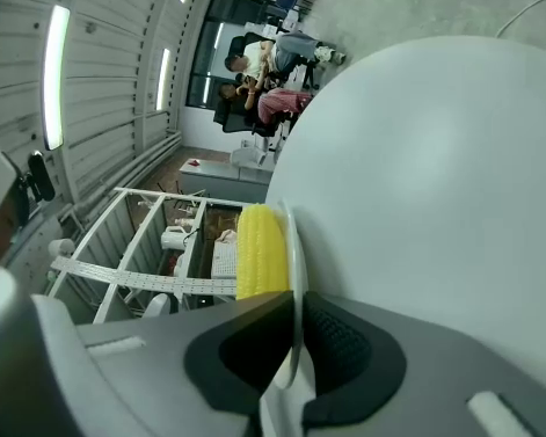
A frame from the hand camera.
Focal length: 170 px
Which one's nearer, the surface at (176, 170) or the surface at (204, 216)?

the surface at (204, 216)

Please tell me the depth of the surface at (232, 65) as seen from the camera. Use feet.

4.8 feet

Camera distance of the surface at (253, 183), in feet?

7.8 feet

Which is closest to the camera between the surface at (164, 272) and the surface at (187, 252)?

the surface at (187, 252)

From this vantage point, how far off is the surface at (221, 73), in feet?

11.5 feet

